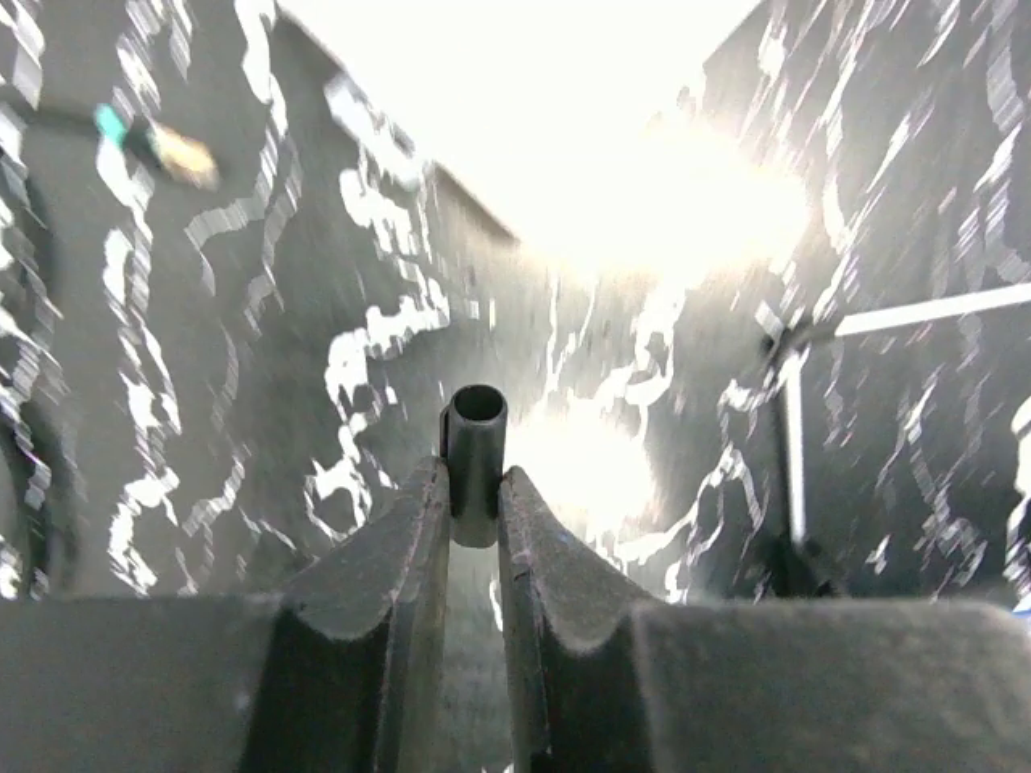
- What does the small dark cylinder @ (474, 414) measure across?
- 1.1 centimeters or so.
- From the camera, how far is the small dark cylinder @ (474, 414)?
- Somewhere near 13.5 centimeters.
